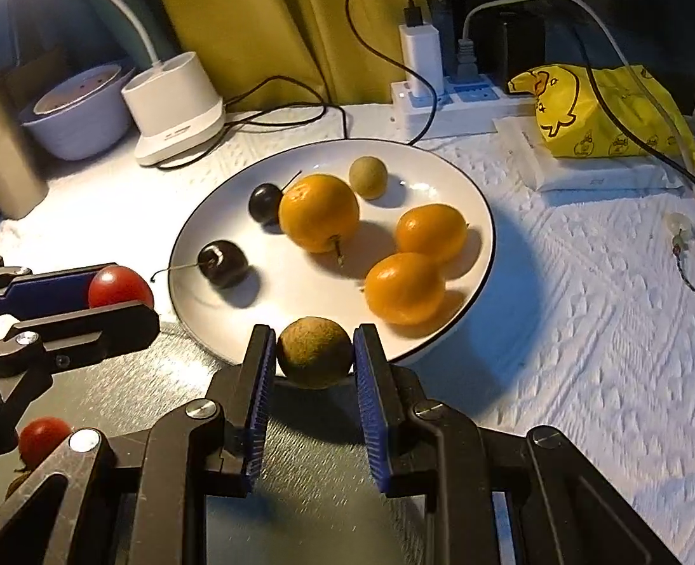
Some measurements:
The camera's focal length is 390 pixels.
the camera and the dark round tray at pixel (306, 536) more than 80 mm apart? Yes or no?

yes

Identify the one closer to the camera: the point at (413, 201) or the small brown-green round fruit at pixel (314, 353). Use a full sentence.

From the camera's viewpoint, the closer of the point at (413, 201) and the small brown-green round fruit at pixel (314, 353) is the small brown-green round fruit at pixel (314, 353).

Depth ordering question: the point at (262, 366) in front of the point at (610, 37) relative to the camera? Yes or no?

yes

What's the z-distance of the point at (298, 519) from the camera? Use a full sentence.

The camera is separated from the point at (298, 519) by 136 mm.

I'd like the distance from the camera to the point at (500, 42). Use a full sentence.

The range from the camera to the point at (500, 42) is 253 mm.

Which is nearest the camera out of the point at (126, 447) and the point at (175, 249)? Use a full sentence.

From the camera's viewpoint, the closer of the point at (126, 447) and the point at (175, 249) is the point at (126, 447).

